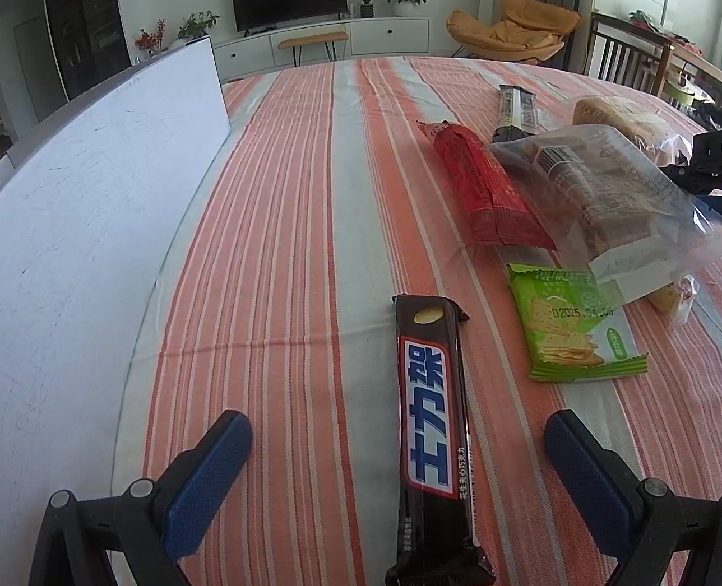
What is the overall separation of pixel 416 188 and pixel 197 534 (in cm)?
19.5

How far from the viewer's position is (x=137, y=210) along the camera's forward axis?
0.492 feet

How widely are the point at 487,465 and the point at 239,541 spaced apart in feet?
0.286

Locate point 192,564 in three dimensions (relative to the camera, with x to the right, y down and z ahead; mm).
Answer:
(-61, 90, 80)

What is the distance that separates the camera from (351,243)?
0.555 ft

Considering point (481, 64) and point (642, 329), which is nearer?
point (642, 329)

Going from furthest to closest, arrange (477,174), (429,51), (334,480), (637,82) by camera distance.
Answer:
(429,51), (637,82), (477,174), (334,480)

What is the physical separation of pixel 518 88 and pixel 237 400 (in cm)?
39.0

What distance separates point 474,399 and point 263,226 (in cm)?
14.1

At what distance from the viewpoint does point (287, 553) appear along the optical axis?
0.084 meters

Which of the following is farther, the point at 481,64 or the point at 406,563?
the point at 481,64

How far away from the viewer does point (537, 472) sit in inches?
3.64

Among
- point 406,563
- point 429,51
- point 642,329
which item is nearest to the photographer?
point 406,563

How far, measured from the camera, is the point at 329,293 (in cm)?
15.0

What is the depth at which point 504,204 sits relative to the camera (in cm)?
14.6

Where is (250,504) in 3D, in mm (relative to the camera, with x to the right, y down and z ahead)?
(-39, 69, 95)

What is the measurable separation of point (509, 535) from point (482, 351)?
6.9cm

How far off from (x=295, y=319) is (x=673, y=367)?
17.3 cm

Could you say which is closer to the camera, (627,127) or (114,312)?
(114,312)

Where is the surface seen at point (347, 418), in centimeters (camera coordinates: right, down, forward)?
(-0.5, 4.3, 11.4)

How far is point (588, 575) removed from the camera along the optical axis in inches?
2.53

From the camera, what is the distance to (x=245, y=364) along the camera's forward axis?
13.1 centimetres

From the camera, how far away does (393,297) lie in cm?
14.4
